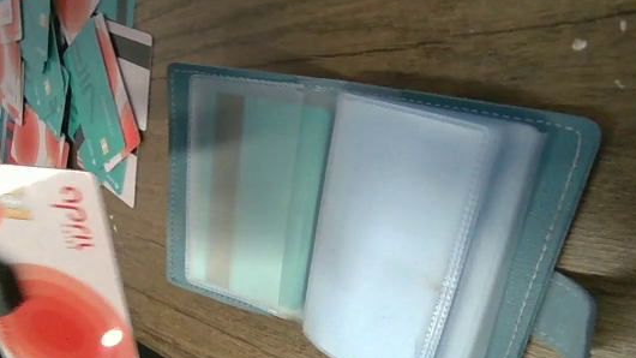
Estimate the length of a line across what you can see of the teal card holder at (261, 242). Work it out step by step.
Physical size ≈ 16.6 cm
Opposite edges: (168, 235), (589, 295)
Size in the image = √((589 − 168)² + (295 − 235)²) = 425 px
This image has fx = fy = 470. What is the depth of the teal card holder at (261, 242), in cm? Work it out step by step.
Distance from the camera = focal length × physical size / size in the image = 470 × 16.6 / 425 = 18.4 cm
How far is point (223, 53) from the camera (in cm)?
21.5
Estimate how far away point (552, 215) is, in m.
0.12
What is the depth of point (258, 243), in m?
0.20
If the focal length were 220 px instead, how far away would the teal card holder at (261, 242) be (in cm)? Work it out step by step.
Distance from the camera = focal length × physical size / size in the image = 220 × 16.6 / 425 = 8.6 cm
